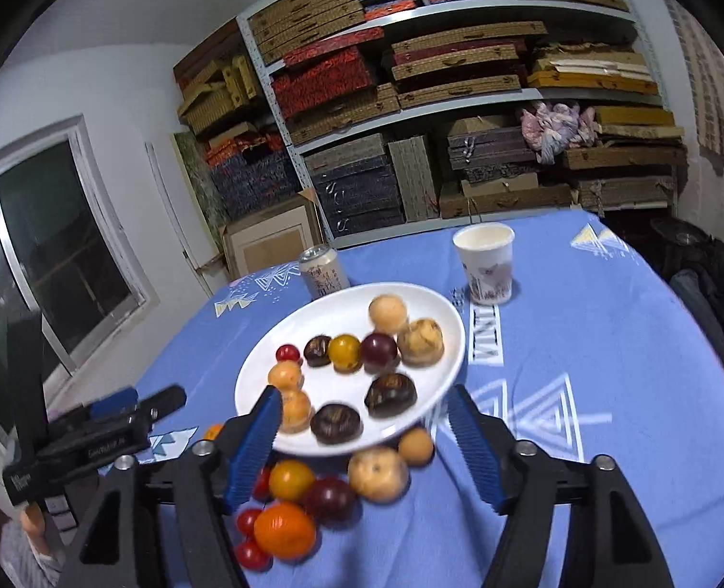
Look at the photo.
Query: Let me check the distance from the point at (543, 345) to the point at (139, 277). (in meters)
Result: Close to 1.606 m.
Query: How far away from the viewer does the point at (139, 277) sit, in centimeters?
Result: About 117.8 cm.
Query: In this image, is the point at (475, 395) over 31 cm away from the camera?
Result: Nope
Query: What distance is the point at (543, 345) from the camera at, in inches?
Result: It's about 10.0 in away.
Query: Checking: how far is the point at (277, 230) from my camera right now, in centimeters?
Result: 143.6 cm from the camera.
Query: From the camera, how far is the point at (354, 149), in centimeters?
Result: 125.4 cm from the camera.
